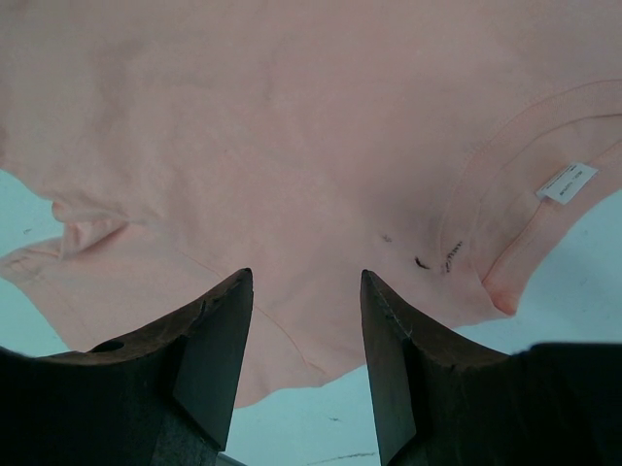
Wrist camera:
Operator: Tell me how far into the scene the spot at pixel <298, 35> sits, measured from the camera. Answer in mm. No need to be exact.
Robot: The camera is 217 mm from the spot at pixel <298, 35>.
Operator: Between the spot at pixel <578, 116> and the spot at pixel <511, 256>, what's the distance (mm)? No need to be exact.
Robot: Best guess: 96 mm.
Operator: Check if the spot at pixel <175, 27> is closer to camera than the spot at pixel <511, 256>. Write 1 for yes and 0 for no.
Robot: 1
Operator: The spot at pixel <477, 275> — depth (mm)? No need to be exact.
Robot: 267 mm, roughly.
